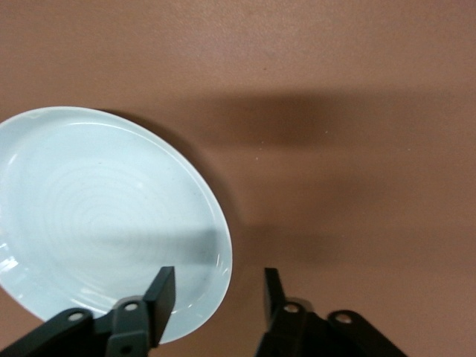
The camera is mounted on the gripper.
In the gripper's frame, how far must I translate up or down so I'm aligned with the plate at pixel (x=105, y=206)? Move 3.6 centimeters up.
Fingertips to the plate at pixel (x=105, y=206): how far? Distance is 10.1 centimeters.
